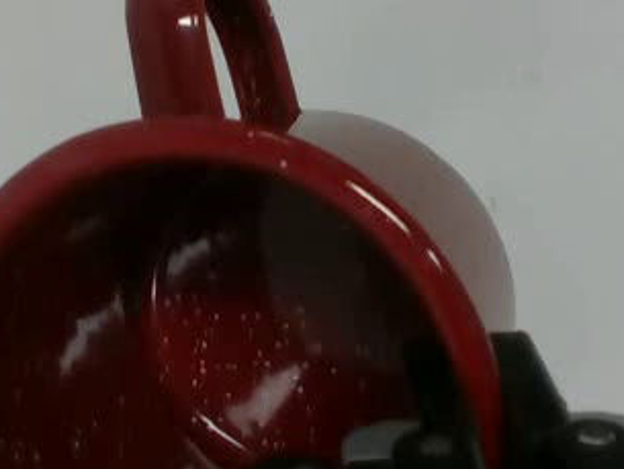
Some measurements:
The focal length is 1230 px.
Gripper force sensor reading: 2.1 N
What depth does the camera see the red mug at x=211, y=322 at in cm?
About 24.5 cm
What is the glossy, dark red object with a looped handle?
A mug
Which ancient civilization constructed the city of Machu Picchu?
The Inca civilization
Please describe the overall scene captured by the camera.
A glossy red mug is seen from above at close range, with its handle pointing toward the top of the image and small droplets or specks visible inside. It rests on a plain, pale surface and casts a soft shadow to its right. Parts of a dark gripper are visible at the lower right, near the rim.
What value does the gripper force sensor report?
The gripper force sensor reports 2.1 N.
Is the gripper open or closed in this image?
Open, around the rim
